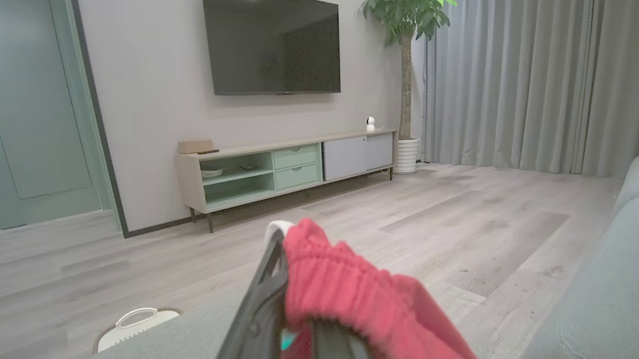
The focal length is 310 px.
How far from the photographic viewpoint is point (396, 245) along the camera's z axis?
160.6 cm

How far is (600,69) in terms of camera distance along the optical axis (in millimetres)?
2759

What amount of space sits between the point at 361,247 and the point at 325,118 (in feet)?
5.318

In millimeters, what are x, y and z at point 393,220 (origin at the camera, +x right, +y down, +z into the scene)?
(465, 266, 1984)

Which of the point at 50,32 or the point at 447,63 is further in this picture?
the point at 447,63

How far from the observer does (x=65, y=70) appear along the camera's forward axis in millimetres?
2423

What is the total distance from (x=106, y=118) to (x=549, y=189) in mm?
3169

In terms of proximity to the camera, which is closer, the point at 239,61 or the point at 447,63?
the point at 239,61

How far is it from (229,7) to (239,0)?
0.290ft

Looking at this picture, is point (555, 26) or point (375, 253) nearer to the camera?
point (375, 253)

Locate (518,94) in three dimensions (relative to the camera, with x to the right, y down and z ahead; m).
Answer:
(1.950, -0.828, 3.255)

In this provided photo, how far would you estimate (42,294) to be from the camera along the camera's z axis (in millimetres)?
1256

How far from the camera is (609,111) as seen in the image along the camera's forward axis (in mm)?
2744

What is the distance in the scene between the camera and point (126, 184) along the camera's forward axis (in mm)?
1919

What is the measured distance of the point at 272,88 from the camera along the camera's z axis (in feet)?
7.934

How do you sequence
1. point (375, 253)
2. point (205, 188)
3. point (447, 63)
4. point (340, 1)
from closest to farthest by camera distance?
point (375, 253) < point (205, 188) < point (340, 1) < point (447, 63)

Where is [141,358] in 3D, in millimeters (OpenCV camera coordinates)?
(-252, 252, 391)

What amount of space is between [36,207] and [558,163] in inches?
183.77

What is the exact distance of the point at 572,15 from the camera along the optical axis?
2.859m

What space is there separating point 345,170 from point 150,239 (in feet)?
5.213

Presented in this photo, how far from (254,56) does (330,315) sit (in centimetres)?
244.9

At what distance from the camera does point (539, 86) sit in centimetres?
311.8

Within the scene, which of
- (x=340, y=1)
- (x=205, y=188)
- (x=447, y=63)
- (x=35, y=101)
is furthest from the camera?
(x=447, y=63)
